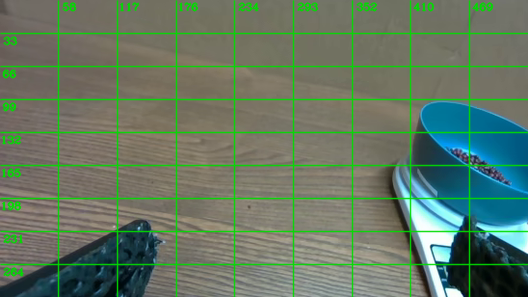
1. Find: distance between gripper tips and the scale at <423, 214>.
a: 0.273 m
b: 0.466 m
a
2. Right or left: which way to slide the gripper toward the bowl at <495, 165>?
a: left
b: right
b
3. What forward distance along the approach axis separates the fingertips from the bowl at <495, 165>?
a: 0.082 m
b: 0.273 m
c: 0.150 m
b
